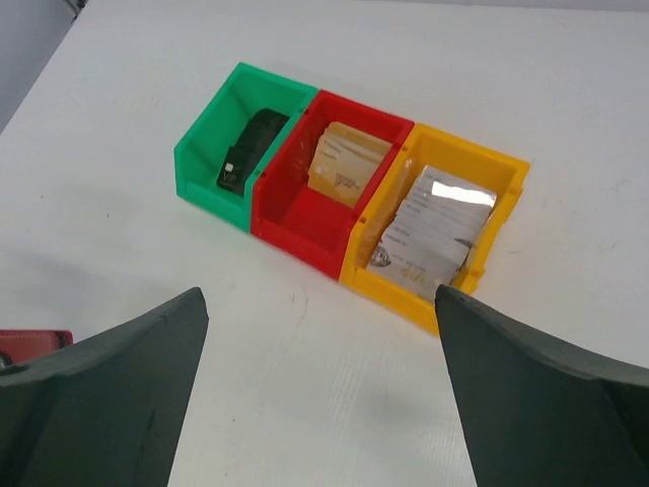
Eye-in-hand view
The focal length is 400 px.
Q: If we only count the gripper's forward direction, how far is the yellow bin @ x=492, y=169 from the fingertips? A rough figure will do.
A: Around 23 centimeters
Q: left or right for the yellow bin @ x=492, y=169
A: Right
